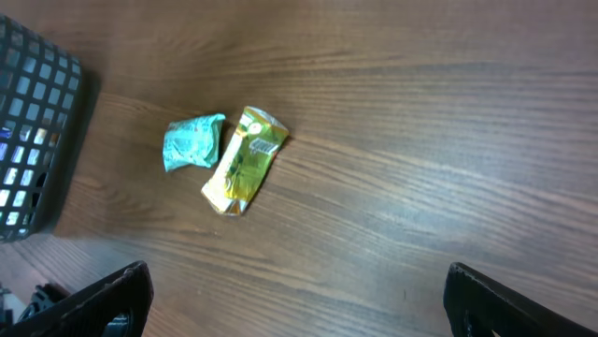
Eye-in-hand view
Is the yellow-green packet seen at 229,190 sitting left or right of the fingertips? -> Left
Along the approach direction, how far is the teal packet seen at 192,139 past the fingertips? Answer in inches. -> 12.9 inches
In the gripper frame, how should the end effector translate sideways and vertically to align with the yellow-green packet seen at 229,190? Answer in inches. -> 3.3 inches left, 4.3 inches down
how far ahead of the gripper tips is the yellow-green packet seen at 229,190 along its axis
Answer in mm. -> 252 millimetres
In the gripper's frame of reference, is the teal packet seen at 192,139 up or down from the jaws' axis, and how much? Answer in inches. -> 2.7 inches down
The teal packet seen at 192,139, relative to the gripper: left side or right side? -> Left
